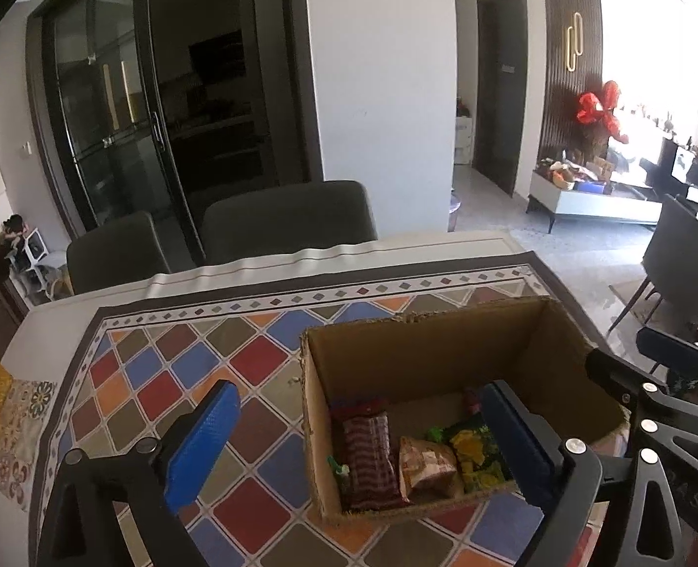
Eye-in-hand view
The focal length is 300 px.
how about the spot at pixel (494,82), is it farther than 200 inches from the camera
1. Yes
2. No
2.
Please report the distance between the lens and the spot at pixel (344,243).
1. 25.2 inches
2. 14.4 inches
1.
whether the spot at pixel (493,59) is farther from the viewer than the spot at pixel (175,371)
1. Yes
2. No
1.
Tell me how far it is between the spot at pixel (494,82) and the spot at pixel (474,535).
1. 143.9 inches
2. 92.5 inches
1.
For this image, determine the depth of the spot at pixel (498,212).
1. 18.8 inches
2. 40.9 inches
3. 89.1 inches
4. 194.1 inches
3.
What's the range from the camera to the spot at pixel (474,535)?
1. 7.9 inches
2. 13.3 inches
1.
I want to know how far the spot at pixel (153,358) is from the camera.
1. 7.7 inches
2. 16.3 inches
2.
